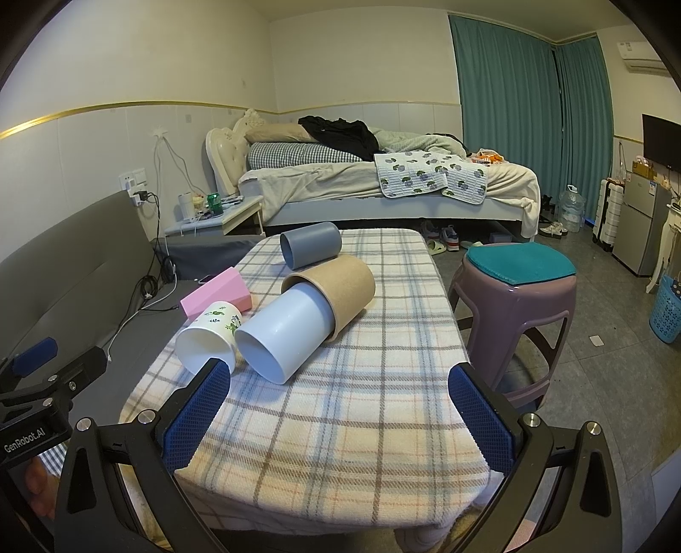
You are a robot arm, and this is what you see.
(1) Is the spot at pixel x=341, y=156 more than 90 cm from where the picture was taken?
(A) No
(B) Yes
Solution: (B)
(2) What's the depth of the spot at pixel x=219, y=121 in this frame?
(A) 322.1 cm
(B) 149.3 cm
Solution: (B)
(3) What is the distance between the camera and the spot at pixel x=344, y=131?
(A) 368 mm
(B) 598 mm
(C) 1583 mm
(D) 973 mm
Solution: (C)
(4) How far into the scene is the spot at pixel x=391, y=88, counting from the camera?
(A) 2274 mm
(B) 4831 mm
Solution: (A)
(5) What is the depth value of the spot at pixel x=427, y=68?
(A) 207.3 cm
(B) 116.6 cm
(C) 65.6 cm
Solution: (A)
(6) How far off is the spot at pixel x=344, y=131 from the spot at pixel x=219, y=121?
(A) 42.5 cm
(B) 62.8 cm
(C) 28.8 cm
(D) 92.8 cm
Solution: (D)
